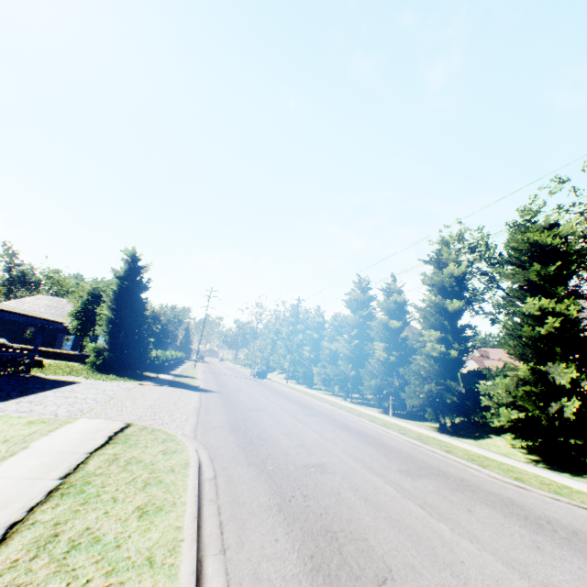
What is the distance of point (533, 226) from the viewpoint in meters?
13.7

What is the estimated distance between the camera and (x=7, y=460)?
5.14 metres

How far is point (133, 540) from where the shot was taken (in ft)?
11.6

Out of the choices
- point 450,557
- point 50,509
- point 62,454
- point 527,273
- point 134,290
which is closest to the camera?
point 50,509

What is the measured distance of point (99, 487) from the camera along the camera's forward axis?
468 centimetres

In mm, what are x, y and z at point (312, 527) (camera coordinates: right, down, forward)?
(295, 3677, 4605)

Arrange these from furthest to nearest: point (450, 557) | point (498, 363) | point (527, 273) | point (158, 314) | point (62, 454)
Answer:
point (498, 363)
point (158, 314)
point (527, 273)
point (62, 454)
point (450, 557)

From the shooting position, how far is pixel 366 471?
768 centimetres

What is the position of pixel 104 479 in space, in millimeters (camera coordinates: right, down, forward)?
(-3206, 3144, 4969)

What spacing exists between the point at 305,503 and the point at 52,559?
149 inches

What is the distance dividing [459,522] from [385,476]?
2.21 meters

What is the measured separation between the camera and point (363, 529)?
188 inches

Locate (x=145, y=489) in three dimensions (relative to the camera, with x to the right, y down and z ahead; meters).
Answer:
(-2.44, 3.22, 4.83)

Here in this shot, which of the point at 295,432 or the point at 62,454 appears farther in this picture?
the point at 295,432

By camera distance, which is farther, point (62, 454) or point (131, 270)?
point (131, 270)

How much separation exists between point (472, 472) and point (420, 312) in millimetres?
10996

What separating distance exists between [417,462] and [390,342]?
46.6 ft

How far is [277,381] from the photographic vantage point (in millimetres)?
40562

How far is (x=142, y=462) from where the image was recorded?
590 cm

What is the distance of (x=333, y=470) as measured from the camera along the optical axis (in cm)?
745

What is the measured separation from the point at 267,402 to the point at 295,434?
792 cm

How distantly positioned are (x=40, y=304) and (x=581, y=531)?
5996 centimetres
